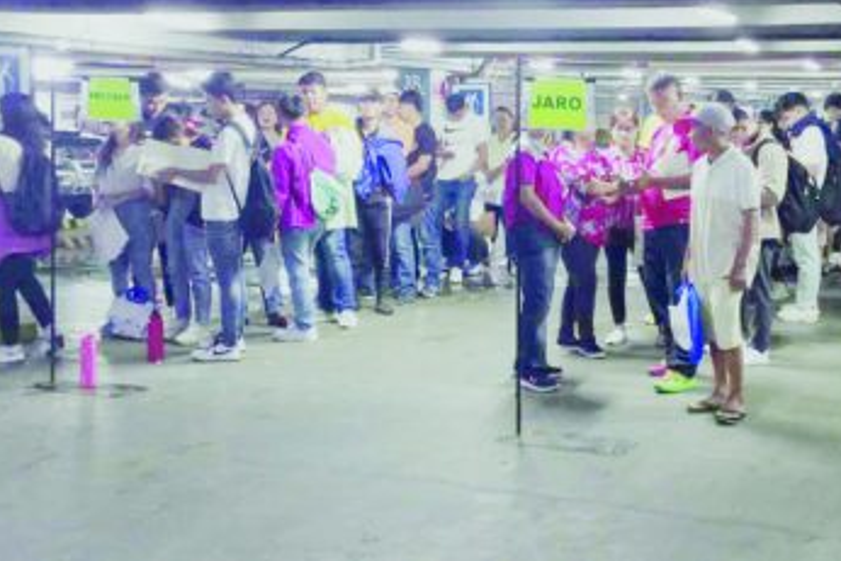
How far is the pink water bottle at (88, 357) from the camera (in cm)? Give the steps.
Opposite edges: (88, 332), (88, 389)
Real size ≈ 33.8 cm
Apparent size = 389 - 332 = 57 px
Focal length ≈ 1090 px
Distance = focal length × real size / apparent size = 1090 × 33.8 / 57 = 646.4 cm
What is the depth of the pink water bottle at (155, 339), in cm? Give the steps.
Opposite edges: (155, 309), (155, 363)
Real size ≈ 36.4 cm
Apparent size = 363 - 309 = 54 px
Distance = focal length × real size / apparent size = 1090 × 36.4 / 54 = 734.7 cm
